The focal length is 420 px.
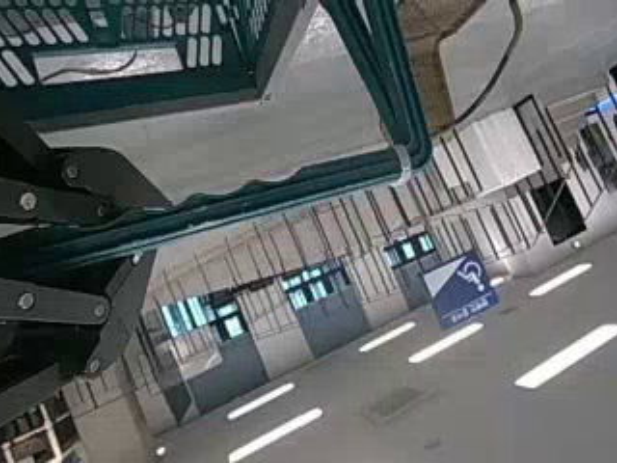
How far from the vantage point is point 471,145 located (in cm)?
477.2

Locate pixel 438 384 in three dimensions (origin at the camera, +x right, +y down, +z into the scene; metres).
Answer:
(1.369, 1.613, 4.267)

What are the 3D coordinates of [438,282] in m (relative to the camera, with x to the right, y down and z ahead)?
(1.167, 0.458, 3.656)

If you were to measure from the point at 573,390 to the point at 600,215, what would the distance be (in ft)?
15.712

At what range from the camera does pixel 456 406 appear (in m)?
3.672

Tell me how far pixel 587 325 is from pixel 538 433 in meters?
1.756

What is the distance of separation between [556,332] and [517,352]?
1.533ft

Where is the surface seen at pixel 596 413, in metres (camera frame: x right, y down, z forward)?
(1.942, 1.233, 2.636)

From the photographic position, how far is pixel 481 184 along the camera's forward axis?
4.759 m

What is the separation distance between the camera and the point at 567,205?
5931 millimetres

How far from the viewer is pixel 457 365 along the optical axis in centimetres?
450.5

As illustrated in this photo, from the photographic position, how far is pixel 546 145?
5212 mm

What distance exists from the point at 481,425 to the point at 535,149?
11.710ft

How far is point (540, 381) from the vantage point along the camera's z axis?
339.5 centimetres

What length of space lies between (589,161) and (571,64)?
256.1cm

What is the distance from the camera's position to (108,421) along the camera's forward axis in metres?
5.679

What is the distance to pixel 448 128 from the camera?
68.18 inches
